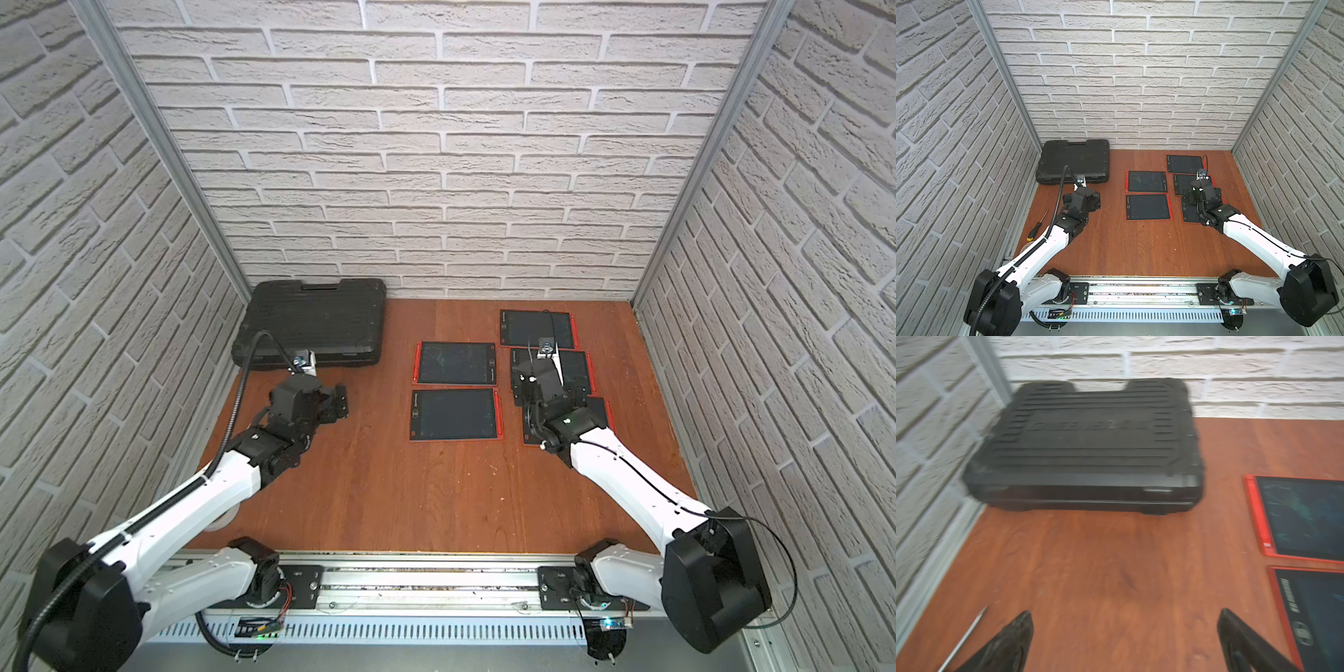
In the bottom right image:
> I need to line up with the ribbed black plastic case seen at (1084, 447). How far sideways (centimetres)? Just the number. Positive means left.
6.8
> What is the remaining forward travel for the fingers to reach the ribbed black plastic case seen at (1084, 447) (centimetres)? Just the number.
24.1
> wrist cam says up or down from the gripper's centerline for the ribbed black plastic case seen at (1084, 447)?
up
